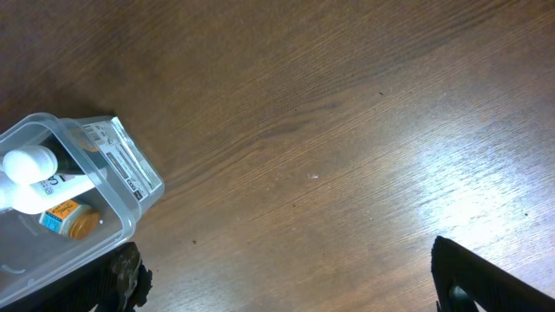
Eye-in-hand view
| fingertip-to-white bottle at [31, 198] distance | 0.267 metres |
| the white cap at [29, 161] offset from the jaw tips along pointing direction | 0.127 metres |
| the white cap at [29, 161] side relative to gripper (left/right) | left |
